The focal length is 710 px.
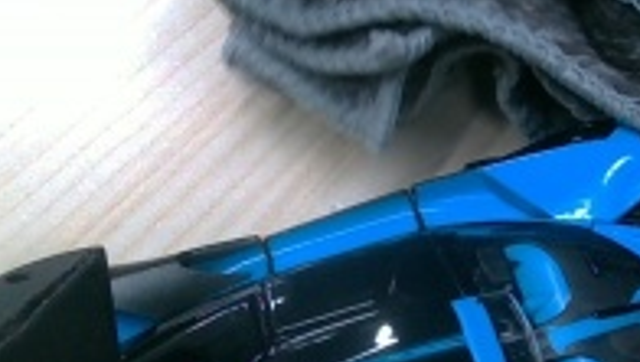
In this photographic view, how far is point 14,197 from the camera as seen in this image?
6.14 inches

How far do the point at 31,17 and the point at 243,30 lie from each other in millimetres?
66

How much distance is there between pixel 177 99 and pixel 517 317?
3.83 inches

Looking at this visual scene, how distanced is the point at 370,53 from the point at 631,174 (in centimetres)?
5.0

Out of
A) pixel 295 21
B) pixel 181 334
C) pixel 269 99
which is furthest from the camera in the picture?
pixel 269 99

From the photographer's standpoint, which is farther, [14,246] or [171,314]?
[14,246]

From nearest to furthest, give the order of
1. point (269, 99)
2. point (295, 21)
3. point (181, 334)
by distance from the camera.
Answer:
point (181, 334), point (295, 21), point (269, 99)

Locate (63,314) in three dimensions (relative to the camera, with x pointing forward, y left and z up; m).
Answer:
(0.077, 0.027, -0.014)

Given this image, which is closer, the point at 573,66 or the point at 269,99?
the point at 573,66

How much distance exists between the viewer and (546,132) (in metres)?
0.135

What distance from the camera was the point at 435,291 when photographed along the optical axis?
10.2cm

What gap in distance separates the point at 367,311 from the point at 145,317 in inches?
1.24

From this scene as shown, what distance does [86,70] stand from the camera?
174 mm

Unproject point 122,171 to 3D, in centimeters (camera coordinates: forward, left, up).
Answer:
(15.6, 4.1, 0.2)

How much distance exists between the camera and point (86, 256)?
84 mm

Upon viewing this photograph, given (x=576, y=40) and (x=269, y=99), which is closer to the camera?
(x=576, y=40)

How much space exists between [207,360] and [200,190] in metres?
0.056

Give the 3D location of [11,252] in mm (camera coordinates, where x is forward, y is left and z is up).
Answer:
(149, 62, -15)

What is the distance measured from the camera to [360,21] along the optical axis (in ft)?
0.423

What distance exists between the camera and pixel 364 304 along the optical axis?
10.3cm

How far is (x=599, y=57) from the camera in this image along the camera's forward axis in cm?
12.1

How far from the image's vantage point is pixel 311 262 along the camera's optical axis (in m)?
0.109
